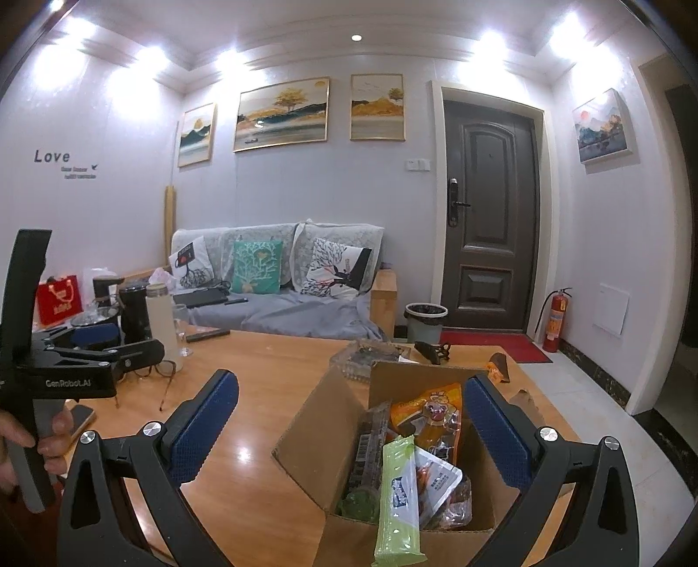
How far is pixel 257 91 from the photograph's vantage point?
5.540 feet

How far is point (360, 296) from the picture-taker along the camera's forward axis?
5.528 feet

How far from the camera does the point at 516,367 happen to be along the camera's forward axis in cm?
60.4

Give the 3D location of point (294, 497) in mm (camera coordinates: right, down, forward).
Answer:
(-69, 260, 273)

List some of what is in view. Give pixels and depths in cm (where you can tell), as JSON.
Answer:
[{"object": "box", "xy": [306, 441], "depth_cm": 19.7}, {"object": "white pouch", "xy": [436, 476], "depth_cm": 18.0}, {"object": "orange crinkled bag", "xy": [430, 415], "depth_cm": 23.9}, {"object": "long pale green wrapper", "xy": [397, 502], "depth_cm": 15.6}, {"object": "clear barcoded packet", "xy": [369, 441]}]

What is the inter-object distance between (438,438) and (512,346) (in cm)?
203.1

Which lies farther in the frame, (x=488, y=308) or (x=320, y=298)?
(x=488, y=308)

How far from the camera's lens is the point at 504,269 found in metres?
1.990

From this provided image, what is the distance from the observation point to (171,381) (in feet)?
1.636

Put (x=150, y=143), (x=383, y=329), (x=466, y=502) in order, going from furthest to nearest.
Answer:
1. (x=150, y=143)
2. (x=383, y=329)
3. (x=466, y=502)

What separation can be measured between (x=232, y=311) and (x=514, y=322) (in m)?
2.238

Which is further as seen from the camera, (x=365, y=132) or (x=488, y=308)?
(x=488, y=308)

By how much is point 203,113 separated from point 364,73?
58.52 inches

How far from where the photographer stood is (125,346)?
141mm

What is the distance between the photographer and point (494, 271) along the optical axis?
200.8 cm

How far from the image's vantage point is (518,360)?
1.596 m

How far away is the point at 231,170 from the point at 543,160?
262.3 cm

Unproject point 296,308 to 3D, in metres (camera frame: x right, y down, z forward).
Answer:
(-0.278, 0.060, 1.444)
